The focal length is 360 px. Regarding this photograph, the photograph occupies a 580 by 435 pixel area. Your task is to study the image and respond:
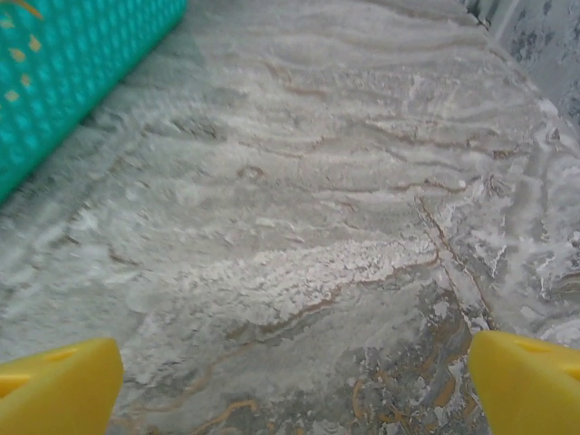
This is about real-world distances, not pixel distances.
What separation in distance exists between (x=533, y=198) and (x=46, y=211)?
0.265 m

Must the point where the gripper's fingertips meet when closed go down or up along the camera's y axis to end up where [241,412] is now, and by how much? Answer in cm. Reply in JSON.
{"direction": "down", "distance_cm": 3.5}

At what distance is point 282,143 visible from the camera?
0.717 ft

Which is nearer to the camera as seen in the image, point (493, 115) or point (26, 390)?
point (26, 390)

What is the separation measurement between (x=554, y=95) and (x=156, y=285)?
0.412m

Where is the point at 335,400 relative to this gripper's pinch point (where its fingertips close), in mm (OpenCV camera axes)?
(16, 33, 38)

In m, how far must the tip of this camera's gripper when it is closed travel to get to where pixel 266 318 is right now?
0.057

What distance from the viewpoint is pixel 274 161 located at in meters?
0.208

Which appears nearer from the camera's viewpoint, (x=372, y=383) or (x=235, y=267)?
(x=372, y=383)

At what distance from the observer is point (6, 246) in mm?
162

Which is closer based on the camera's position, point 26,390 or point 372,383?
point 26,390

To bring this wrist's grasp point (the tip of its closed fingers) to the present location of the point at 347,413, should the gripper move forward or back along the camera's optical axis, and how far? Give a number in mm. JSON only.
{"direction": "forward", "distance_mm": 35}

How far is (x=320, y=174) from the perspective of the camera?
20.4cm

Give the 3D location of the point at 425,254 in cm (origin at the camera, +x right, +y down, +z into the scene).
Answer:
(6.6, 1.8, 17.5)

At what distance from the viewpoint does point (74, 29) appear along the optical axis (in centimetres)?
17.8

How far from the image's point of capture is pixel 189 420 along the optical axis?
0.407 ft

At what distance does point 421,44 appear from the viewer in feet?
1.032

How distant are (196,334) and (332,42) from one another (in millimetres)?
268

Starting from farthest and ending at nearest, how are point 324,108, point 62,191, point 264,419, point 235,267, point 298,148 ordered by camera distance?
point 324,108 > point 298,148 > point 62,191 > point 235,267 > point 264,419

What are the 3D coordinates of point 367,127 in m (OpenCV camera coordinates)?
(0.051, -0.060, 0.234)

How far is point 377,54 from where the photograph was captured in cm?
29.7

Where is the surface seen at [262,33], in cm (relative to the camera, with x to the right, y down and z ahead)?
(-2.5, -16.2, 30.8)

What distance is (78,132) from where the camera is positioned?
0.697 ft

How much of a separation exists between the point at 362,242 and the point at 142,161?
5.13 inches

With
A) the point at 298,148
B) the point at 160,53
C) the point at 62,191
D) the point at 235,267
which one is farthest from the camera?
the point at 160,53

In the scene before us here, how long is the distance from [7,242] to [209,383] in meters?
0.118

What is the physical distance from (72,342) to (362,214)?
5.62 inches
